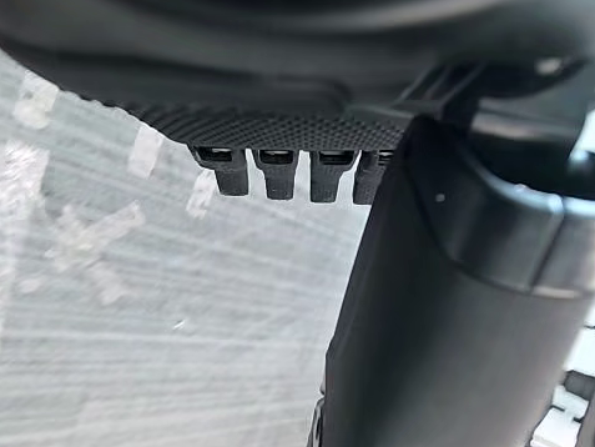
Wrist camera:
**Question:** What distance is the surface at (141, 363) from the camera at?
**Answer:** About 0.685 m

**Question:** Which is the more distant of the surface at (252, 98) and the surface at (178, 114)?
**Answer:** The surface at (178, 114)

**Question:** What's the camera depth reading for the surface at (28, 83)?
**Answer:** About 0.528 m

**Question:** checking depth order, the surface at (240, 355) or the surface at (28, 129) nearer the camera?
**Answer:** The surface at (28, 129)

